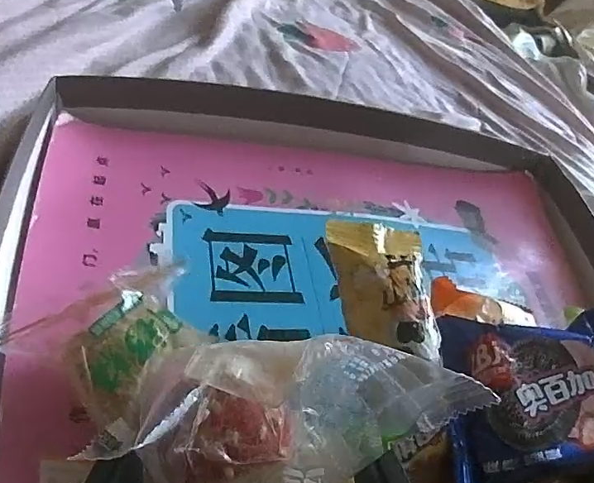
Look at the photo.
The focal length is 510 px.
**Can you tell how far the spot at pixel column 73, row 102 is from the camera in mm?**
~230 millimeters

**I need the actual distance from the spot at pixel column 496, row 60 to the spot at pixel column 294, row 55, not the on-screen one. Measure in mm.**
~284 millimeters

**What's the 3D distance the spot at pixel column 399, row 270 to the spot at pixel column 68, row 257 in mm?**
~123 millimeters

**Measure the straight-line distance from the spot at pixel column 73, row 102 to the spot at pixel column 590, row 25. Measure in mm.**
~1695 millimeters

